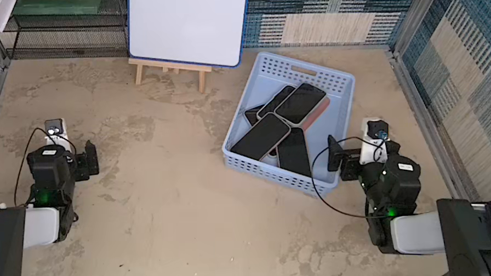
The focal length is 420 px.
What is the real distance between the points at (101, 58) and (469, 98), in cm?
95.2
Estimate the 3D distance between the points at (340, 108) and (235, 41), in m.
0.328
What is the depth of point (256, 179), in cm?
95.1
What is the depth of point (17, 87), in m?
1.154
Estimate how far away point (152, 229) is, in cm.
90.2
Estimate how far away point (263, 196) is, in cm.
93.3
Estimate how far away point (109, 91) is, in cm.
115.1
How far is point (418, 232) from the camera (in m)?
0.622
